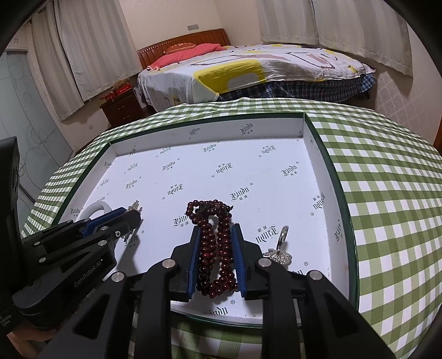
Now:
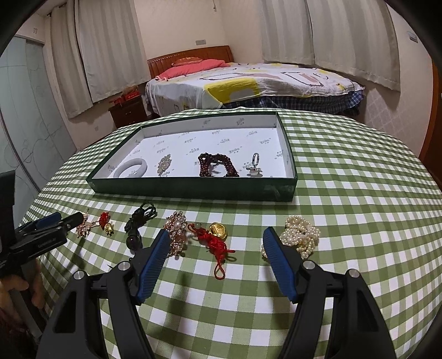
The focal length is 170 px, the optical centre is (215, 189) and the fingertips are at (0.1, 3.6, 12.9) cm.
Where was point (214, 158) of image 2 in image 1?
[209, 210]
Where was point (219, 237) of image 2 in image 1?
out of view
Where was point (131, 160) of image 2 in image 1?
[93, 203]
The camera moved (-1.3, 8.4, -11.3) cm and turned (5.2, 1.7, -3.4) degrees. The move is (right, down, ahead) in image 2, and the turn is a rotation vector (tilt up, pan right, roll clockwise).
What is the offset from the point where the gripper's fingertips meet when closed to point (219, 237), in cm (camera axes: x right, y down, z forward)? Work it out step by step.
Match in image 1: out of view, so can't triangulate
Estimated depth ~ 15.6 cm
Right of the camera ~ 0.4 cm
Down from the camera ~ 4.6 cm
From the fingertips = (right, down, depth) - fingertips = (0.4, 4.6, 15.6) - (0.1, 3.6, 12.9) = (0.3, 1.0, 2.7) cm
Between the fingers? no
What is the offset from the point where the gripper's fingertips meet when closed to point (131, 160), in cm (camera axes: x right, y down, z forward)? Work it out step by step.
Match in image 1: (93, 203)
Lens distortion: too large to triangulate
Estimated depth ~ 30.1 cm
Right of the camera ~ -16.5 cm
Down from the camera ~ -5.7 cm
From the fingertips = (right, down, depth) - fingertips = (-16.5, -5.7, 30.1) - (0.1, 3.6, 12.9) = (-16.6, -9.3, 17.2) cm
Between the fingers? no
